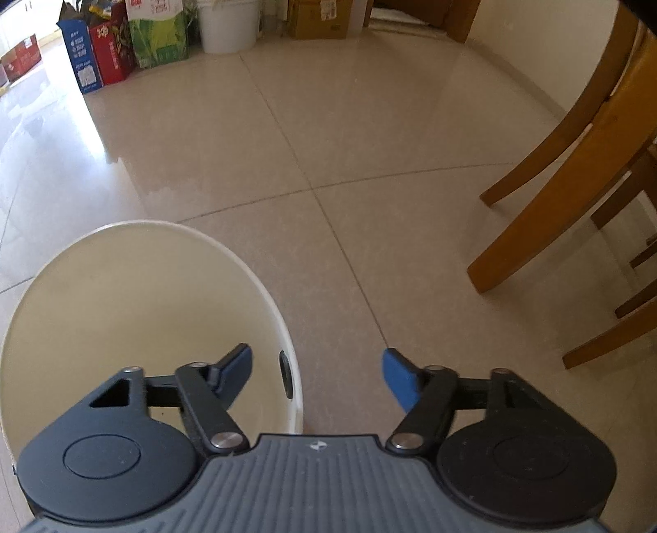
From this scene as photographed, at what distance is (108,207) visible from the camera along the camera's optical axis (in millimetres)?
489

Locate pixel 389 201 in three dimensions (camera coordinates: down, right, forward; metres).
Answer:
(-0.160, 0.125, 0.563)

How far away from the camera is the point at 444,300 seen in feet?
1.576

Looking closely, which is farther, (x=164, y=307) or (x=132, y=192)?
(x=132, y=192)

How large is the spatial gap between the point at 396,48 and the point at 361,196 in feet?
3.424

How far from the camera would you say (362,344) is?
0.429 metres

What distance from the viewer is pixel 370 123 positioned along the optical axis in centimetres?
68.4

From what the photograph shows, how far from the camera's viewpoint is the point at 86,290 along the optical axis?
0.551 ft

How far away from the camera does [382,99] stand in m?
0.754

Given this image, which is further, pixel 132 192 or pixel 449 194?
pixel 449 194

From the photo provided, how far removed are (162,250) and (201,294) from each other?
0.132 feet

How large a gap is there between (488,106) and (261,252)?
3.380 ft

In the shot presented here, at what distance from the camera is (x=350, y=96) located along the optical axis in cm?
73.6

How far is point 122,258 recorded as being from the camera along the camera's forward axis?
0.565 ft

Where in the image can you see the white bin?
(259, 289)

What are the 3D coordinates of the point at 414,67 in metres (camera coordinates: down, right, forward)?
(-0.857, 0.354, 0.937)

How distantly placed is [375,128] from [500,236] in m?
0.426
